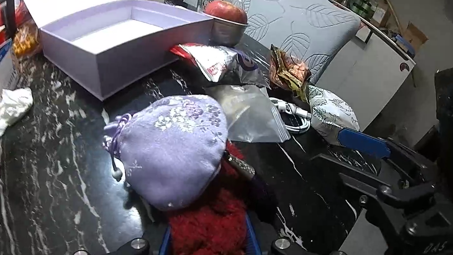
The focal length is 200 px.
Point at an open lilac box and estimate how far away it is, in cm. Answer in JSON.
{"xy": [132, 43], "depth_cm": 17.8}
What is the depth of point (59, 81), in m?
0.198
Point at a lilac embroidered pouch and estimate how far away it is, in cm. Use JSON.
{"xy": [173, 149], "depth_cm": 8.5}
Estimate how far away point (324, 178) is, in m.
0.095
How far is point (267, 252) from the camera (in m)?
0.075
